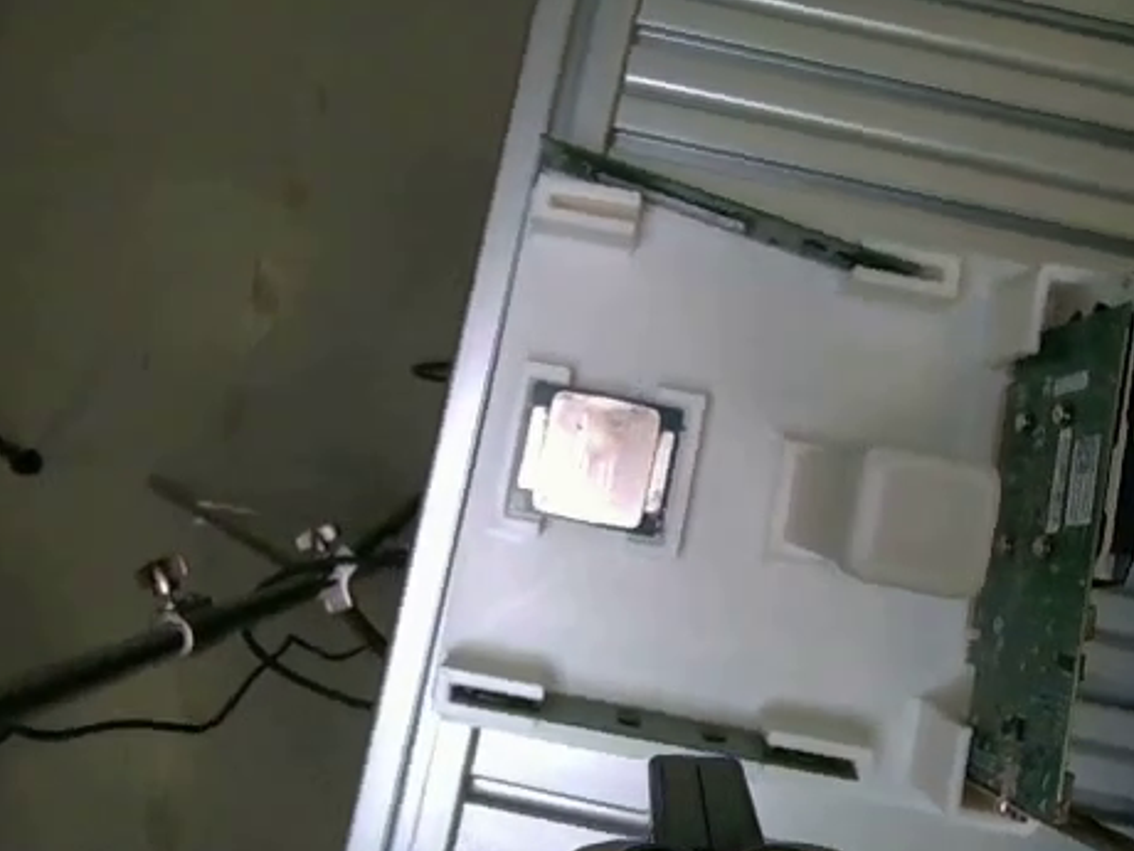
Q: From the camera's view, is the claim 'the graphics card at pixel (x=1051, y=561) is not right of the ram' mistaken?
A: yes
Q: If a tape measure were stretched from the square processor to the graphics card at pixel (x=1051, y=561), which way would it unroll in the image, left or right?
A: right
